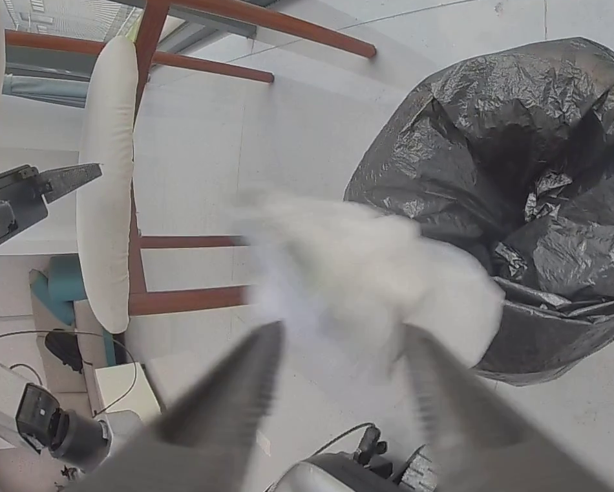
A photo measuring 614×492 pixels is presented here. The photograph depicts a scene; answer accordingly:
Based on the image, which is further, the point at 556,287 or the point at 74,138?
the point at 74,138

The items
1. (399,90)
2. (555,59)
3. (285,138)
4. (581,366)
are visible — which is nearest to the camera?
(555,59)

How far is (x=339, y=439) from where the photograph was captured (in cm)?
73.2

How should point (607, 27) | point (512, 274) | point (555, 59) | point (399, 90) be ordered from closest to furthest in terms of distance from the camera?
point (555, 59) → point (512, 274) → point (607, 27) → point (399, 90)

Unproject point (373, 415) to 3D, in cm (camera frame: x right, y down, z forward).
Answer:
(12.7, 35.1, 66.9)

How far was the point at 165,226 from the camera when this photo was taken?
5.131 feet

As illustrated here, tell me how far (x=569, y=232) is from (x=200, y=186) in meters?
1.191

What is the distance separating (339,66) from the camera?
23.90 inches

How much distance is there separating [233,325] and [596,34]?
113.3 centimetres

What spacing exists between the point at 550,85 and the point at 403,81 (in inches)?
15.29

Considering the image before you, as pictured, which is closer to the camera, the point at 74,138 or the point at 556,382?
the point at 556,382

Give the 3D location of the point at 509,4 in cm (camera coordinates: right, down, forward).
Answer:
(28.7, -32.7, 33.5)

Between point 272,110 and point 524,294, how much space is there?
756 millimetres

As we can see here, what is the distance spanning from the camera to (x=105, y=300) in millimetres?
353

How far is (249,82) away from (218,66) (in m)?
0.208

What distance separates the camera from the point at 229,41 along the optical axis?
0.968 metres

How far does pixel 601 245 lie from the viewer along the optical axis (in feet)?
0.497

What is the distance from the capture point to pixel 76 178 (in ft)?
0.850

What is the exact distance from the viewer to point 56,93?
2152 mm

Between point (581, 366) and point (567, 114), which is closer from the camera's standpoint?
point (567, 114)

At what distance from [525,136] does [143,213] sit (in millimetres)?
2022

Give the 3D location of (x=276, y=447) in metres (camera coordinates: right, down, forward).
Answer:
(-0.096, 0.597, 0.958)

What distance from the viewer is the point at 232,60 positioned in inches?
37.48
